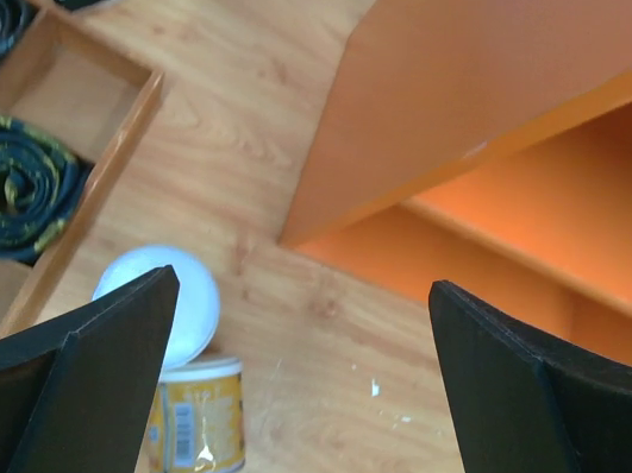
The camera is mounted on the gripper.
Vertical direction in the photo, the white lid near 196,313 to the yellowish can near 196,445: down.
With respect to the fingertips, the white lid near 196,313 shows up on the left side of the frame.
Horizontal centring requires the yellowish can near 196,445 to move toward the right.
